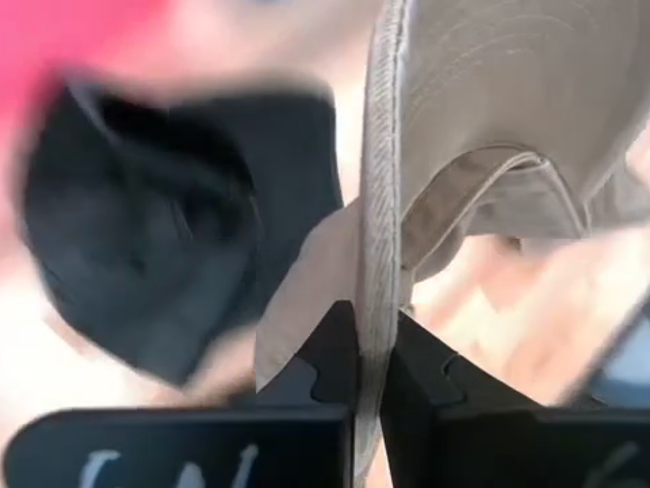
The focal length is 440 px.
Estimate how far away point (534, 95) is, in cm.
14.5
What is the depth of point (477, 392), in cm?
6.3
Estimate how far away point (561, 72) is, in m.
0.142
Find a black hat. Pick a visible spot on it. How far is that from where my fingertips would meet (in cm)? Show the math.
Where the fingertips would meet: at (365, 325), depth ≈ 11.0 cm
Black hat: at (180, 194), depth ≈ 29.0 cm
Forward = object depth − fingertip depth = 29.0 − 11.0 = 18.0 cm
Right of the fingertips ≈ -10.5 cm
Down from the fingertips ≈ -5.5 cm
Distance = √(forward² + right² + down²) = √(18.0² + (-10.5)² + (-5.5)²) = 21.6 cm
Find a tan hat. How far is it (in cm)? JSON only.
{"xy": [517, 86], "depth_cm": 14.2}
